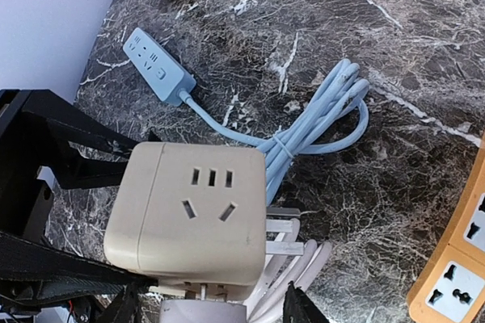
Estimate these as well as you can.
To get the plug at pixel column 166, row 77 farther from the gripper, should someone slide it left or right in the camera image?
left

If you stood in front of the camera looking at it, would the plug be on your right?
yes

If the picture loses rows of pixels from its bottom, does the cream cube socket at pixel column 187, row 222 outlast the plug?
no

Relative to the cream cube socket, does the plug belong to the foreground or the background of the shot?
the background

